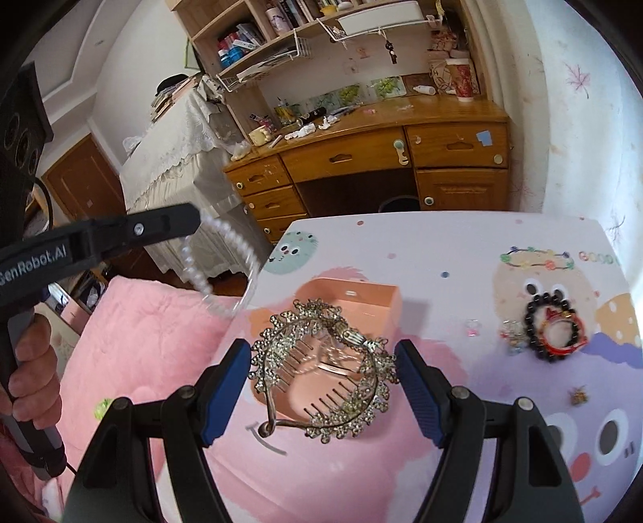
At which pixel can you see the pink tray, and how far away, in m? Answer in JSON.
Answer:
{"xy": [354, 302], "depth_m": 0.332}

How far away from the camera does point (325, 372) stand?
0.921 ft

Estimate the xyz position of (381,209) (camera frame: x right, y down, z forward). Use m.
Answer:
(0.301, -0.341, 1.182)

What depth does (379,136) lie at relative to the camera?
680 mm

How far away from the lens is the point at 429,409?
0.239 feet

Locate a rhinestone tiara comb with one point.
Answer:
(322, 362)

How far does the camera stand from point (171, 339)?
2.135ft

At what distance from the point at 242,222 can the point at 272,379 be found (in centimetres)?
128.7

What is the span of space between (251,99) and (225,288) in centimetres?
121.0

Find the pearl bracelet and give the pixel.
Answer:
[229,239]

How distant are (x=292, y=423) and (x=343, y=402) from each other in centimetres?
2.9

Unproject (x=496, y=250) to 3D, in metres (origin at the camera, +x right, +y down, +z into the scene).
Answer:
(0.253, -0.039, 0.291)

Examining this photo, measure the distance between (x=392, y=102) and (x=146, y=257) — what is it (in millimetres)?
3156

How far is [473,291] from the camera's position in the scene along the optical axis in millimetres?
270

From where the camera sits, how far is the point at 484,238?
12.33 inches

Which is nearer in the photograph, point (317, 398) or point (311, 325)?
point (311, 325)

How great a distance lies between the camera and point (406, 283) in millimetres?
322

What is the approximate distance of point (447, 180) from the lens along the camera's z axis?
70.0cm

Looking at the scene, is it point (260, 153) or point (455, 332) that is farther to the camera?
point (260, 153)

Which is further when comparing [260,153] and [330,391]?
[260,153]
